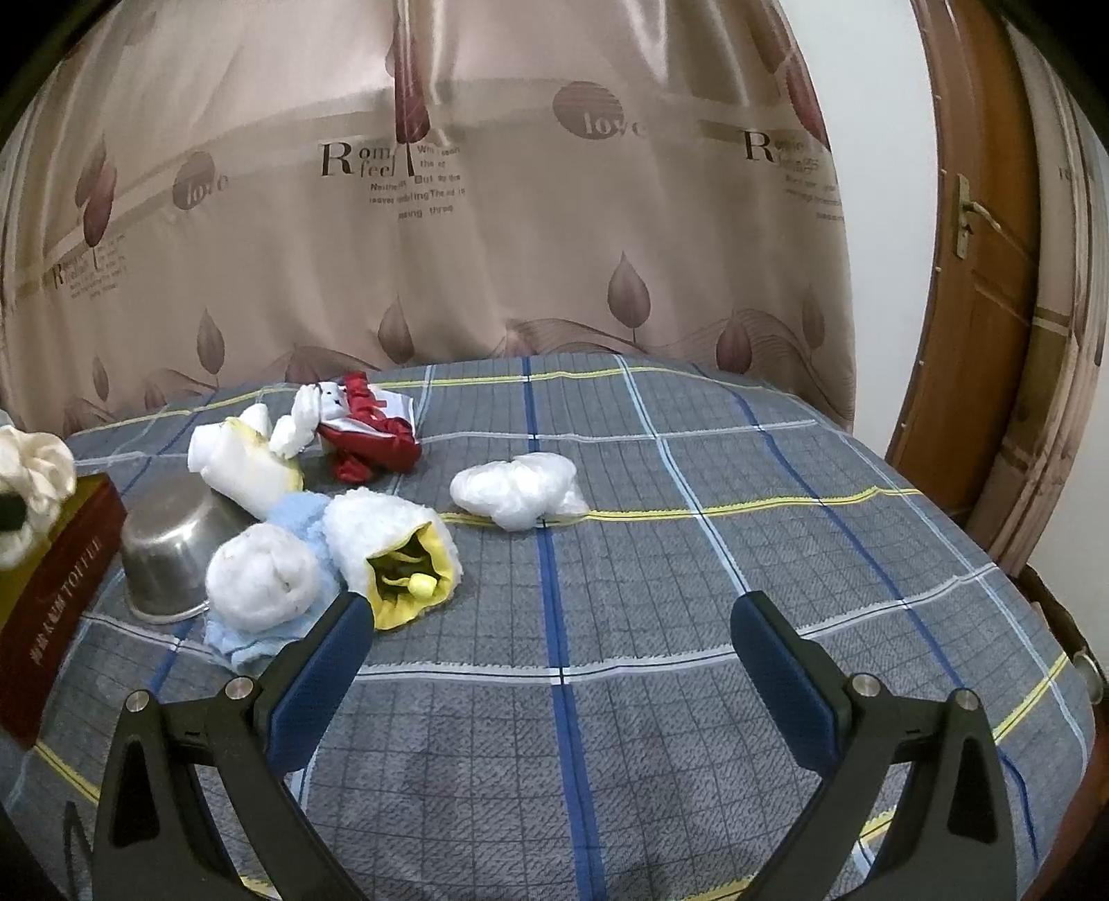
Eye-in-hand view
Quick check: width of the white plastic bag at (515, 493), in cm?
~3.9 cm
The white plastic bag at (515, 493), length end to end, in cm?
~6.8 cm
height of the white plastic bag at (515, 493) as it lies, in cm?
~3.5 cm
